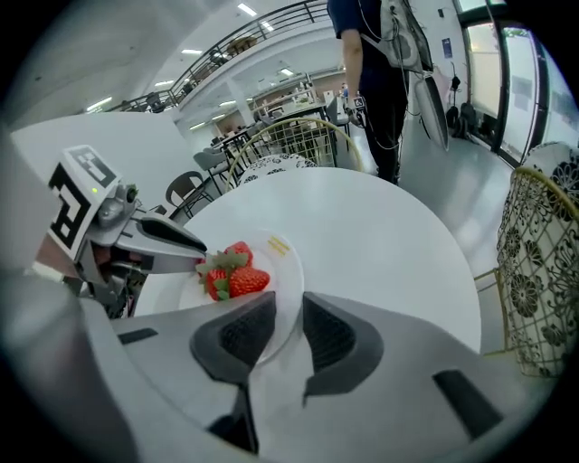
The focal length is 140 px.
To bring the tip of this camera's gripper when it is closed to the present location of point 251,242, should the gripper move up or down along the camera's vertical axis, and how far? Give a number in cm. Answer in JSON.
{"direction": "up", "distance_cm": 3.6}

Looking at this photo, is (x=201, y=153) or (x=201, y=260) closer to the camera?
(x=201, y=260)

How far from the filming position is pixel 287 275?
5.25 inches

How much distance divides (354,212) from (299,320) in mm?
136

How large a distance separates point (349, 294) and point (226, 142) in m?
2.63

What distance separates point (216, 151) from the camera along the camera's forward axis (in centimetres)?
193.7

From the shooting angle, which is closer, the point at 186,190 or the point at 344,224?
the point at 344,224

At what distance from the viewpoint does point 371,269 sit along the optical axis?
0.11 metres

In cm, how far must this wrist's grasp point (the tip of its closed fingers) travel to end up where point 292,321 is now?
3.4

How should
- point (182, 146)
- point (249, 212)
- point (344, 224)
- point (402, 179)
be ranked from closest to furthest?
point (344, 224) < point (249, 212) < point (402, 179) < point (182, 146)

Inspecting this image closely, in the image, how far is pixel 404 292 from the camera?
0.09 metres

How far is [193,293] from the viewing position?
0.491 ft

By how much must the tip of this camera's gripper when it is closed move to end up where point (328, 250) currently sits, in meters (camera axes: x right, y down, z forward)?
(0.048, -0.031, 0.031)

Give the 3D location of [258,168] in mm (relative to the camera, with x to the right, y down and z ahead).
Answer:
(-141, -275, 579)

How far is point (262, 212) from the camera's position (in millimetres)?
222

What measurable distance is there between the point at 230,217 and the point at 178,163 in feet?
11.53

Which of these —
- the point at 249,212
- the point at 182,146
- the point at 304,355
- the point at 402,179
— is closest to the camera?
the point at 304,355

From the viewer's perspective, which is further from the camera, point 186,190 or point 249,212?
point 186,190

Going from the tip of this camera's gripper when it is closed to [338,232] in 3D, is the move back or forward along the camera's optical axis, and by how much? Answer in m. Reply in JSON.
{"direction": "forward", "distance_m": 0.041}

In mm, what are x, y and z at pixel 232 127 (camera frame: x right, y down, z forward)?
(-966, -1727, 1886)

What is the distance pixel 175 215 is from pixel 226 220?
9.829ft

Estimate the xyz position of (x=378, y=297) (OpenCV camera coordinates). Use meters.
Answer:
(0.072, 0.055, 0.092)

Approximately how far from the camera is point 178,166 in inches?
94.22

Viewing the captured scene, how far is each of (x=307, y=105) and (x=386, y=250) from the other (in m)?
1.91

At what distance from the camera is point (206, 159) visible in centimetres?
153.5

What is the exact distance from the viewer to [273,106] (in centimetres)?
317.5

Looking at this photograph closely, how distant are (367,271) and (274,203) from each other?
0.17 metres
